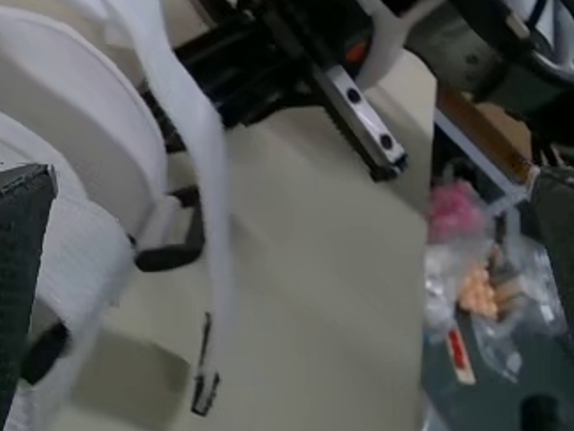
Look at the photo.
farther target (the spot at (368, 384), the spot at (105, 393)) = the spot at (368, 384)
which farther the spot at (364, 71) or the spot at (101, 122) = the spot at (364, 71)
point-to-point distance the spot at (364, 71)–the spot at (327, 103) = 2.8 centimetres
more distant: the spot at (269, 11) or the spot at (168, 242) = the spot at (269, 11)
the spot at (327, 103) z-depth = 25.4 centimetres
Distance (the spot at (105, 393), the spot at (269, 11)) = 14.0 centimetres
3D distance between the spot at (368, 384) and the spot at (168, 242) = 12.7 centimetres
